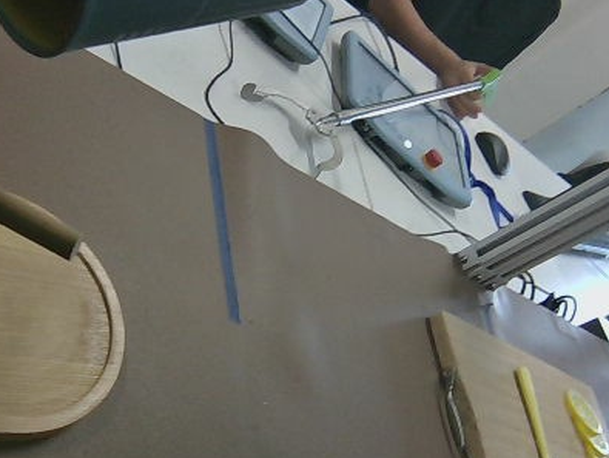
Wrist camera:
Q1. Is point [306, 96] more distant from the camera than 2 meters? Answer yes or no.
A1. No

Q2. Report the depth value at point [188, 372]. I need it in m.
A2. Roughly 0.428 meters from the viewpoint.

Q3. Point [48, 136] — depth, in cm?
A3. The camera is 44.4 centimeters from point [48, 136].

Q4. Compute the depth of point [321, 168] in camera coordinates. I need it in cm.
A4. Estimated at 87.9 centimeters.

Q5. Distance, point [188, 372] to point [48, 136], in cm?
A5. They're about 17.1 centimeters apart.

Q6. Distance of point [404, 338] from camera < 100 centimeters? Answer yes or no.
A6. Yes

